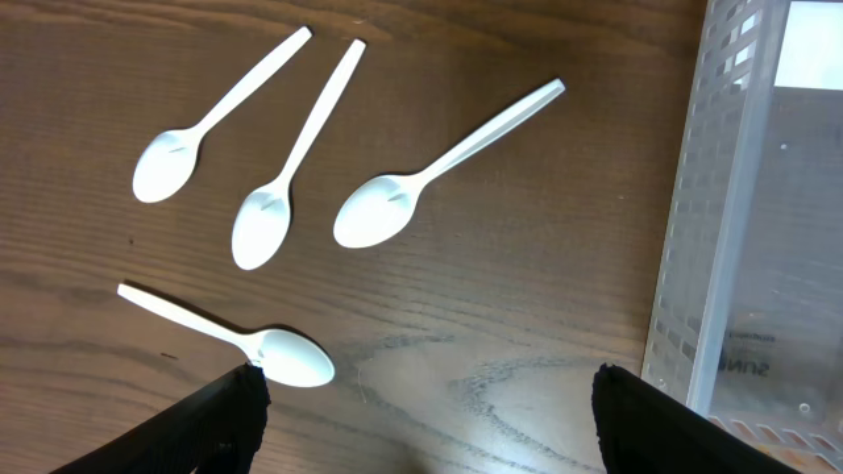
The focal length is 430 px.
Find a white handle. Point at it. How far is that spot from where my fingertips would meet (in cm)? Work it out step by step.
Where the fingertips would meet: pixel (421, 389), depth: about 9.5 cm
White handle: pixel (285, 50), depth: about 27.5 cm
Forward = object depth - fingertip depth = 27.5 - 9.5 = 18.0 cm
Right of the fingertips: about -9.0 cm
Down from the fingertips: about -15.5 cm
Distance = sqrt(forward^2 + right^2 + down^2) = sqrt(18.0^2 + (-9.0)^2 + (-15.5)^2) = 25.4 cm
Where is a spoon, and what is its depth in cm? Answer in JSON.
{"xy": [167, 158], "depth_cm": 29.2}
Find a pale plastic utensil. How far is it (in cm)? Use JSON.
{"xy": [294, 361], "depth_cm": 29.1}
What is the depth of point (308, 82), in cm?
27.5
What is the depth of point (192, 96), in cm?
28.8
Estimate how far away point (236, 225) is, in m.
0.29
